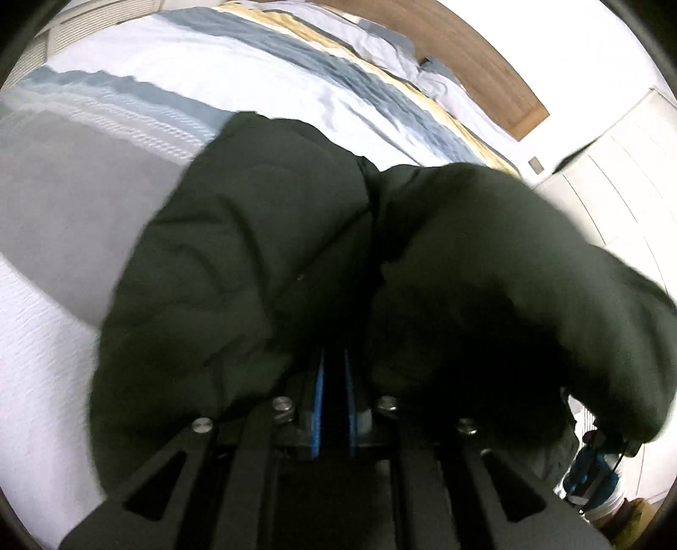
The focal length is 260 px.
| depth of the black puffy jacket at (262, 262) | 110 millimeters |
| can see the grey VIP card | 0 |
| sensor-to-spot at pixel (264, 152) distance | 129 millimeters |
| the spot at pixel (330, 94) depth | 371 millimeters |
